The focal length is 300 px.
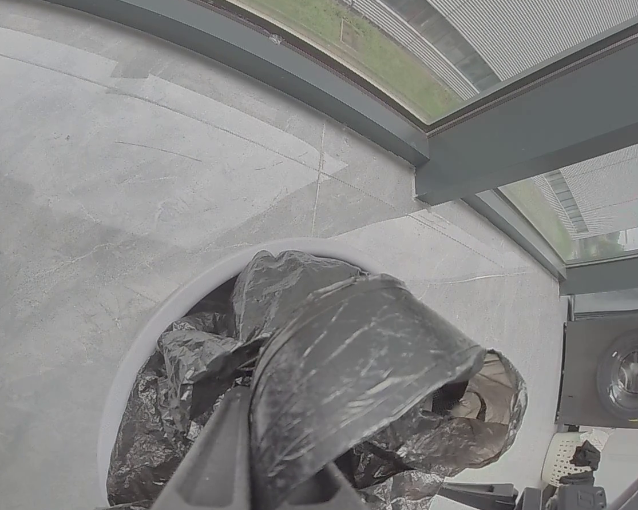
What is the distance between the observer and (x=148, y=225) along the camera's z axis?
318 millimetres

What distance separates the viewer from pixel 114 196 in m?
0.29

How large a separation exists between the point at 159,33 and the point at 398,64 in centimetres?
42.4

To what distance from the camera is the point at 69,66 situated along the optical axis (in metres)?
0.26

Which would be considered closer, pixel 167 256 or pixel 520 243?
pixel 167 256

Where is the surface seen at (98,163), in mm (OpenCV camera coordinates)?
(-264, -112, 283)

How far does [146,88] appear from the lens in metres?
0.33

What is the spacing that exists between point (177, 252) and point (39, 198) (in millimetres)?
182

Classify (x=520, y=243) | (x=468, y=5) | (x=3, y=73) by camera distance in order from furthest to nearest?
(x=520, y=243) > (x=468, y=5) > (x=3, y=73)

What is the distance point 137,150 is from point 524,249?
1.33m

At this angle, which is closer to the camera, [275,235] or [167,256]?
[167,256]

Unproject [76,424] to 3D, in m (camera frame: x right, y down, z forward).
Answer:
(-0.262, 0.203, 0.239)

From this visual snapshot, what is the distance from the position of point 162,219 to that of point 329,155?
0.31 meters

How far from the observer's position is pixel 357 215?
0.54 metres

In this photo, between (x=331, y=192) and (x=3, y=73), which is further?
(x=331, y=192)

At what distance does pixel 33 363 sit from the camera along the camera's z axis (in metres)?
0.22

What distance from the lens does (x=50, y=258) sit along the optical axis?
0.795 ft

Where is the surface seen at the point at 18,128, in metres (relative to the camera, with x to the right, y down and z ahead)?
(-0.353, -0.152, 0.219)

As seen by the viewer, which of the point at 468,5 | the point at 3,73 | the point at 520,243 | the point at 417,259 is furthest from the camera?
the point at 520,243

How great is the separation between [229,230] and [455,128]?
0.52 meters

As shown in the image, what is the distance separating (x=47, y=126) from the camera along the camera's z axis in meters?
0.24

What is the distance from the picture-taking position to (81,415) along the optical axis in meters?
0.24

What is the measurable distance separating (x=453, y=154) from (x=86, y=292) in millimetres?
682
